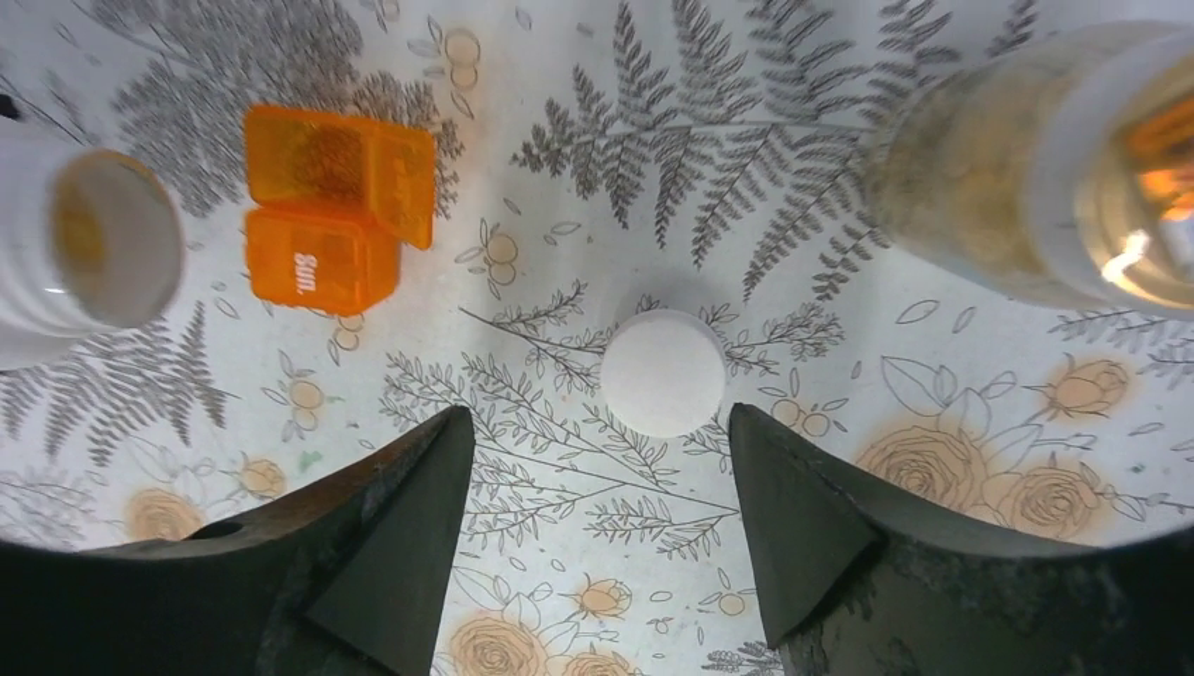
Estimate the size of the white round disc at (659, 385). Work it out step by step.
Actual span ≈ 4.0 cm
Endpoints: (646, 434), (680, 310)
Span in pixels = √((680 − 646)² + (434 − 310)²) = 129 px
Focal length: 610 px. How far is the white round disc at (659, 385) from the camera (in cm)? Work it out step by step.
Distance = focal length × actual span ÷ span in pixels = 610 × 4.0 ÷ 129 = 18.9 cm
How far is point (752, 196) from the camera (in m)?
0.179
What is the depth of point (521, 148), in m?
0.186
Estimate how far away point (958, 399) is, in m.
0.187
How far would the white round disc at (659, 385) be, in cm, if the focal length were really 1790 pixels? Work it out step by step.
Distance = focal length × actual span ÷ span in pixels = 1790 × 4.0 ÷ 129 = 55.5 cm
